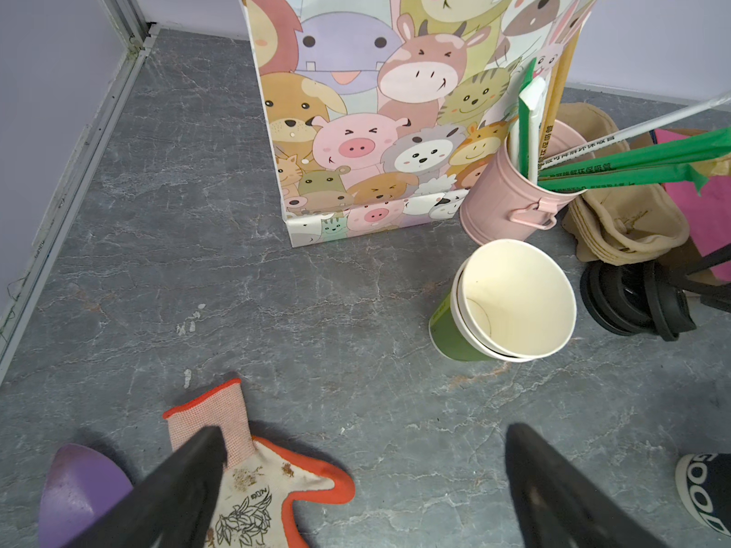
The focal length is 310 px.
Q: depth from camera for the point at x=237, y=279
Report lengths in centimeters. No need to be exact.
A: 34
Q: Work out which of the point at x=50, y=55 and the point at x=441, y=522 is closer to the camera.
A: point at x=441, y=522
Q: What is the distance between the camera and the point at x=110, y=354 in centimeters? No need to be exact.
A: 30
